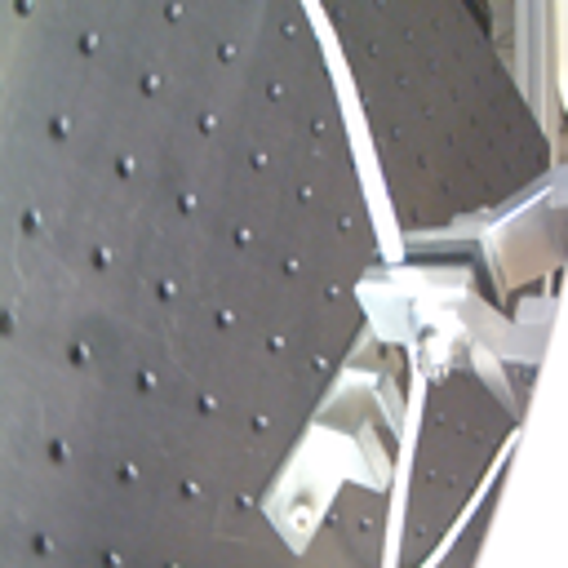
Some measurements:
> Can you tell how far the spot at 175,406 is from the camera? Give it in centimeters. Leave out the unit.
16.1
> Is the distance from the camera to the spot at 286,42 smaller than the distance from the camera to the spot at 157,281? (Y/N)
N
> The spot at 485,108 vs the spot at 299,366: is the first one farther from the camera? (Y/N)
Y
